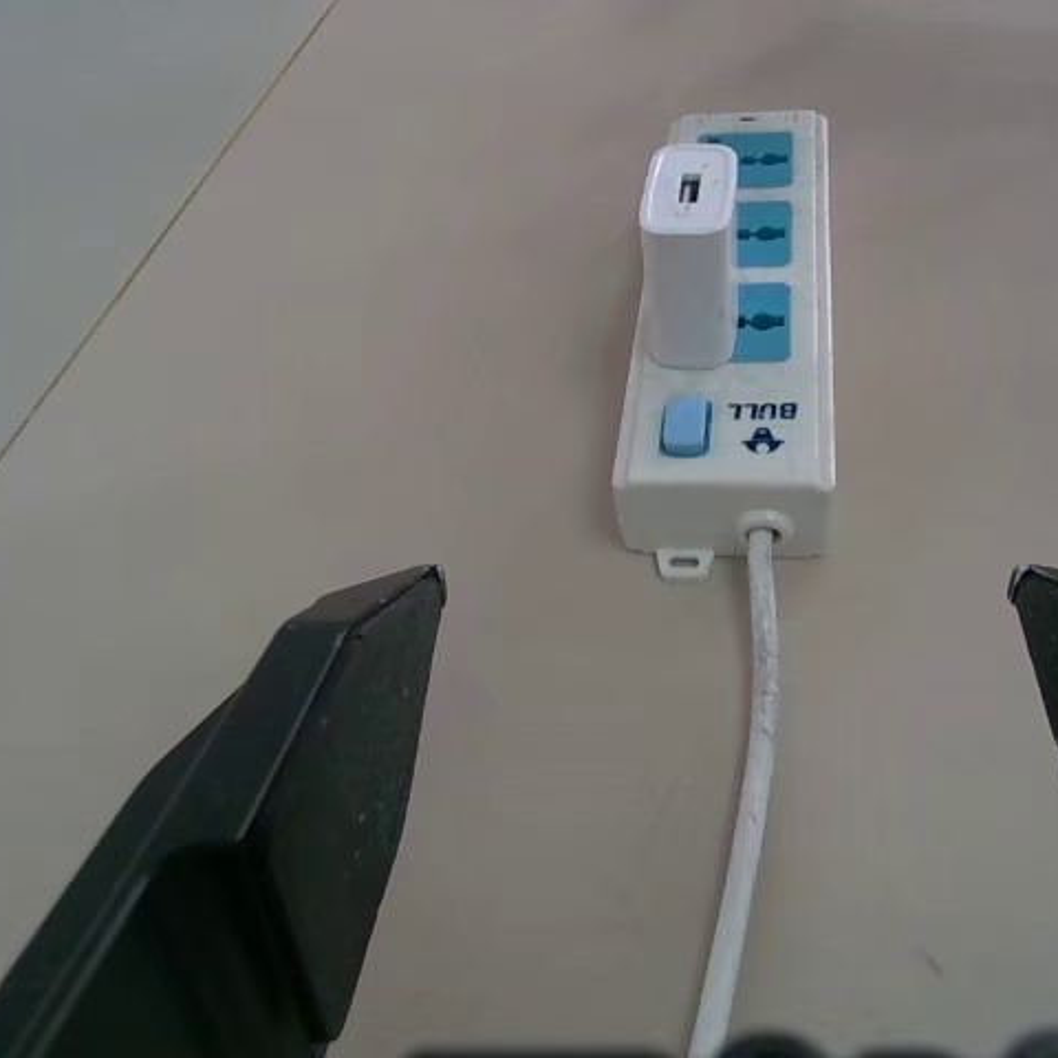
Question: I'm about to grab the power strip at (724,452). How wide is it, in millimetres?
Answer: About 56 millimetres.

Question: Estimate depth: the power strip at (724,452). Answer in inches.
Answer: Somewhere near 8.9 inches.

